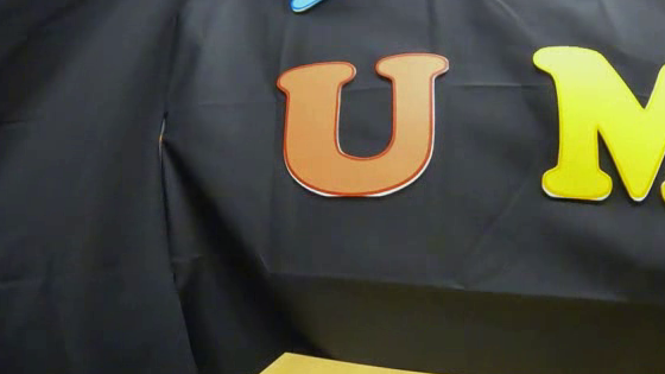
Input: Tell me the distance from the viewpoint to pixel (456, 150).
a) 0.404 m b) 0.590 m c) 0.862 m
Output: b)
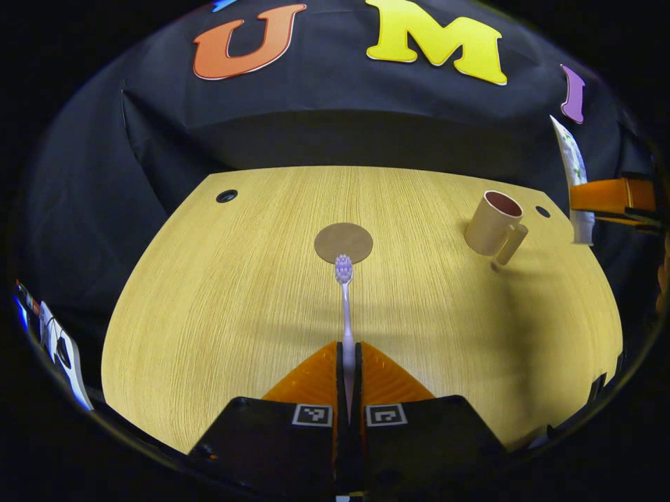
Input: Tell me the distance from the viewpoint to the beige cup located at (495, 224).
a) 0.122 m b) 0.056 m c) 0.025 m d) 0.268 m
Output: d)
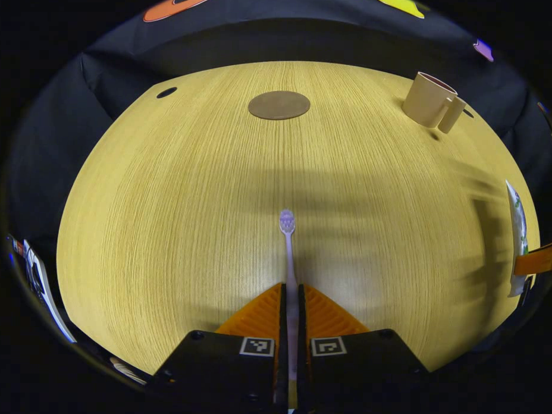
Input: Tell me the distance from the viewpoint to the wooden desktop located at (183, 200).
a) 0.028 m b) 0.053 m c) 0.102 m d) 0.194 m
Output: d)
